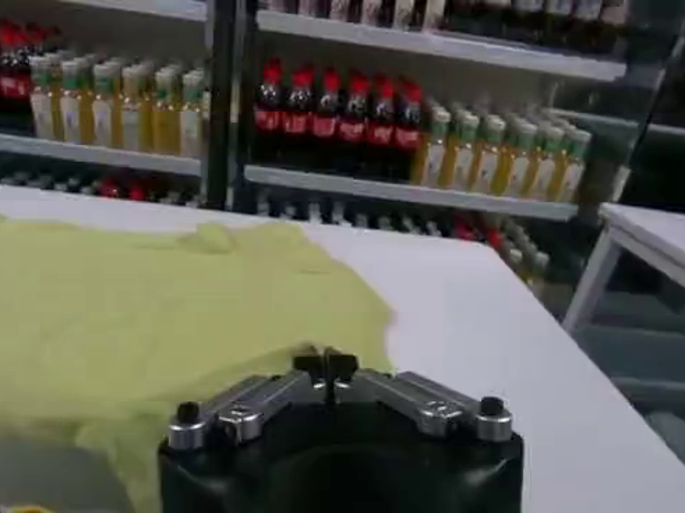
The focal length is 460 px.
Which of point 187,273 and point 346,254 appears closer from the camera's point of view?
point 187,273

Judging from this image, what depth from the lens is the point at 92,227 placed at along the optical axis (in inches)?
22.58

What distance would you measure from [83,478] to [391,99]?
106.6 centimetres

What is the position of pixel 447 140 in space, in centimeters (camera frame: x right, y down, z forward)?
(26.5, -29.7, 120.5)

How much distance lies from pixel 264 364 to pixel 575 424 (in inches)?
10.50

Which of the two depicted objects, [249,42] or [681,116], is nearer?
[249,42]

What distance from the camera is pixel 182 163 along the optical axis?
1137mm

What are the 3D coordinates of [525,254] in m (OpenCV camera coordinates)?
(0.526, -0.006, 1.369)

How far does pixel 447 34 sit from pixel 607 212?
0.558 m

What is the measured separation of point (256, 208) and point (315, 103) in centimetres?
35.2

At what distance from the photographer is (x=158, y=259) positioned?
0.526 meters

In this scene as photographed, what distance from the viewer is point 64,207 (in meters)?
0.615

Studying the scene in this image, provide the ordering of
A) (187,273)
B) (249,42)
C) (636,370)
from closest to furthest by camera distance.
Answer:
(187,273)
(249,42)
(636,370)

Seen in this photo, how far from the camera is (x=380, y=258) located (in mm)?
633

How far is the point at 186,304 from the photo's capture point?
0.455 meters

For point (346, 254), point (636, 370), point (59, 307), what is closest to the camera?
point (59, 307)

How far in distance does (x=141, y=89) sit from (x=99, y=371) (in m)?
0.967

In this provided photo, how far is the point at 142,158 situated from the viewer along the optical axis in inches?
44.32

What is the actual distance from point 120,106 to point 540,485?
1.172 m

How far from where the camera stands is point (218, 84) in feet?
3.299

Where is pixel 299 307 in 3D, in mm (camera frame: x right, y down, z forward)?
(-47, 54, 488)

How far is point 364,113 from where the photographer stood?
1.167 metres
